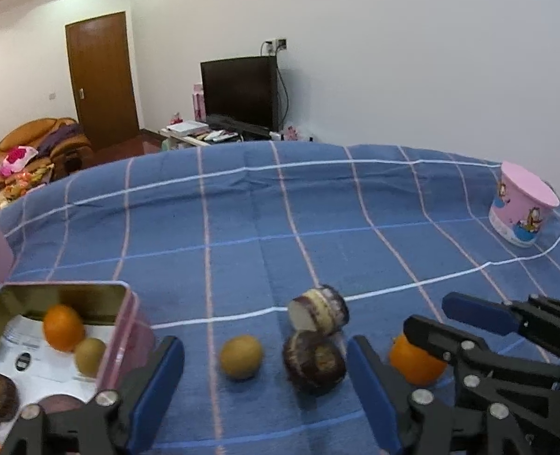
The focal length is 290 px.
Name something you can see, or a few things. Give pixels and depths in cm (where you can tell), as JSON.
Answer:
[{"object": "dark round fruit", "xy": [314, 363], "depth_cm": 14.4}, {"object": "kiwi", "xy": [89, 356], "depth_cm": 13.9}, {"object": "open pink tin", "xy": [132, 321], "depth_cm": 14.8}, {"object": "pink cartoon cup", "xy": [519, 210]}]

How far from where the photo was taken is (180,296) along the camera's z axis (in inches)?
8.50

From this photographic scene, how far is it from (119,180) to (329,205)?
25.1 centimetres

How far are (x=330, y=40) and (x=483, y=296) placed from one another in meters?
1.370

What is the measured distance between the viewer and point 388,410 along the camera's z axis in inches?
2.57

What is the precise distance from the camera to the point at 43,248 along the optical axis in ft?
0.871

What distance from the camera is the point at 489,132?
0.775 m

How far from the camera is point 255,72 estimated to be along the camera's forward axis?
1449 millimetres

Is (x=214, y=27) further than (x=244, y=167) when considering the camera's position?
Yes

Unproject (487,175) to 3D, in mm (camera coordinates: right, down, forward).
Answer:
(329, -96, 362)

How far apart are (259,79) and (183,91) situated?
143.6 cm

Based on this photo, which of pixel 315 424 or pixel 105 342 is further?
pixel 105 342

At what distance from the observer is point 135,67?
3.335m

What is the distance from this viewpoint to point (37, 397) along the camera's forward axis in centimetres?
12.0

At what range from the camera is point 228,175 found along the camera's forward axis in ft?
1.029

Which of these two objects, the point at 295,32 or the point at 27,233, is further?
the point at 295,32

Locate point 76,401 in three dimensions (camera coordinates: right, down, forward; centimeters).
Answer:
(-10.7, 8.7, 9.9)

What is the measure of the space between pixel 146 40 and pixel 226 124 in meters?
2.345
